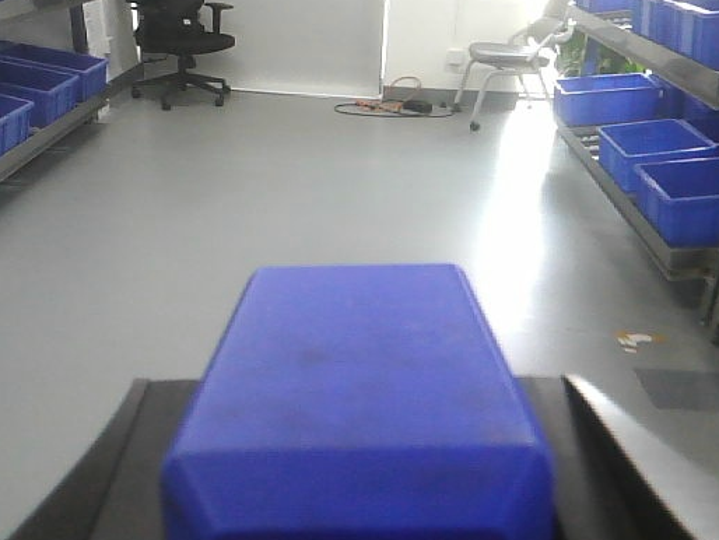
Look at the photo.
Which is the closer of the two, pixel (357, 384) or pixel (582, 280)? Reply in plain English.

The closer one is pixel (357, 384).

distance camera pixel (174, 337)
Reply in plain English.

That's 6.2 feet.

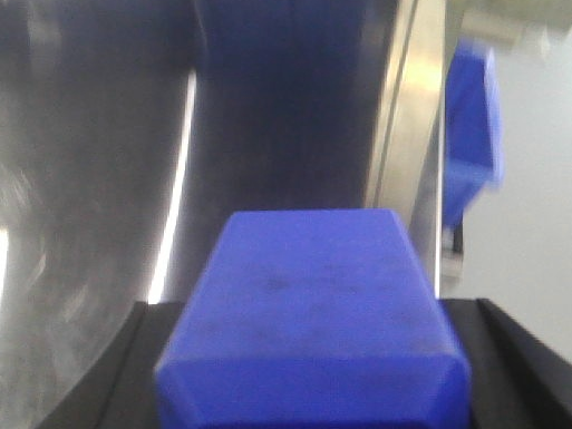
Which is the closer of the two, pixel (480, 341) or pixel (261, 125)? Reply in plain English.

The closer one is pixel (480, 341).

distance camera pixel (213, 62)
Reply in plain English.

That's 1.4 feet.

